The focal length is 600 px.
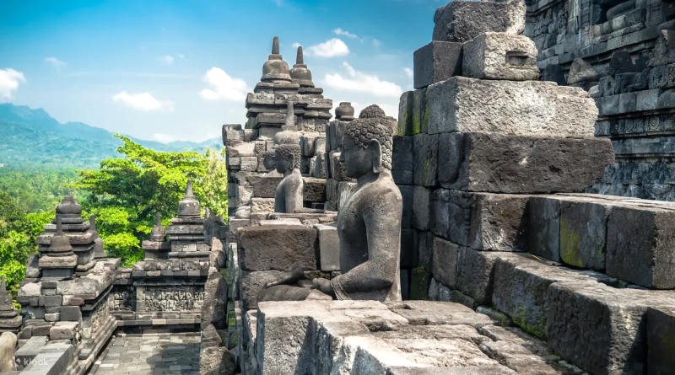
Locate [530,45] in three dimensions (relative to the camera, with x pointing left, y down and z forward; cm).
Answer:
(-147, -109, 460)

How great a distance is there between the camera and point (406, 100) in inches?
209

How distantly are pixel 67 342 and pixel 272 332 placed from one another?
9.57 metres

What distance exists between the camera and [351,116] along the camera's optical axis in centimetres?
1368

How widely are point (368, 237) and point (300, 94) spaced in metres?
12.9

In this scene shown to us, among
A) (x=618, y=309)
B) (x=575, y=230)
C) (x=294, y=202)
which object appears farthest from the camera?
(x=294, y=202)

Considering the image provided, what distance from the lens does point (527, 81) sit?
4.45 m

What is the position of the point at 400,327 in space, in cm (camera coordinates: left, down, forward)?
(-32, 72, 310)

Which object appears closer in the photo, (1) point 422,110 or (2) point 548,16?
(1) point 422,110

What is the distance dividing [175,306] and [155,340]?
3.19 ft

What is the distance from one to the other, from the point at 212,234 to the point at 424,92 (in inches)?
479

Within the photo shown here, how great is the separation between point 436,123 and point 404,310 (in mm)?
1720

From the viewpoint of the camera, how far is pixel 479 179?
414 centimetres

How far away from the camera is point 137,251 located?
28016 millimetres

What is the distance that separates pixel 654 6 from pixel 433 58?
28.3 feet

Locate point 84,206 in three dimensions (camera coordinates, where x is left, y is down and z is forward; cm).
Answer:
(1235, 95, 2952)

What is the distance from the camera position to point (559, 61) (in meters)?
14.7

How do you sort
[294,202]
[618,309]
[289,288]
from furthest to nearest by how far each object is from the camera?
1. [294,202]
2. [289,288]
3. [618,309]

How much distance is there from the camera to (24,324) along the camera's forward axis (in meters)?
12.3

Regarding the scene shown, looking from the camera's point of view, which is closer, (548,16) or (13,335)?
(13,335)

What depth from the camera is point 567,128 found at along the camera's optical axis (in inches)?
175

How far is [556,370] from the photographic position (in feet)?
8.64

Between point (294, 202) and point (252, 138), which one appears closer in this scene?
point (294, 202)
